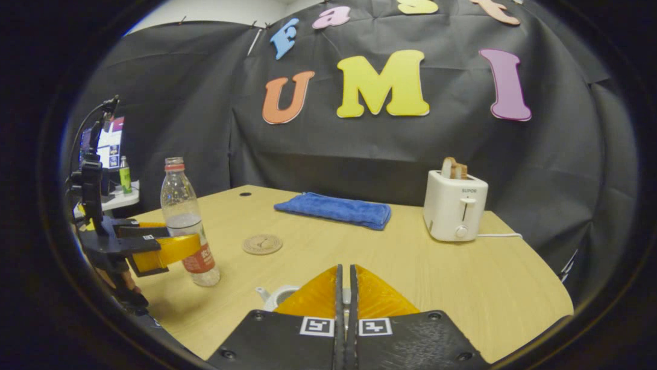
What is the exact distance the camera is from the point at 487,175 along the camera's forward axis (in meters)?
0.462

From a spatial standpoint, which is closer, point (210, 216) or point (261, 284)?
point (261, 284)

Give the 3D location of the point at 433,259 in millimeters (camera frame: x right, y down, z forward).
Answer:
(210, 175, 321)

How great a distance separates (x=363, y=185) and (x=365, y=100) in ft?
1.240

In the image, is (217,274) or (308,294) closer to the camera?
(308,294)

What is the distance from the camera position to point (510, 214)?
42.3 cm

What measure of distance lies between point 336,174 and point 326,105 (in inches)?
13.52

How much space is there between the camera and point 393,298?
87 mm

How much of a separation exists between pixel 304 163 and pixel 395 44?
2.331ft

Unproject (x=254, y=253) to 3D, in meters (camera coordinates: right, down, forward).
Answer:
(-0.160, 0.162, 0.359)

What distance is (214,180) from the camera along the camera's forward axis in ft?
3.442

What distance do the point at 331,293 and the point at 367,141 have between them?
652 mm

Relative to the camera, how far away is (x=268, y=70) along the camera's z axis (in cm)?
95.4

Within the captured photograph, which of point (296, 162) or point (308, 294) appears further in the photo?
point (296, 162)

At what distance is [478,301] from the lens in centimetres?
16.9

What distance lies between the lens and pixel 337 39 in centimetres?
68.1

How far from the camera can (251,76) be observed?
1001mm
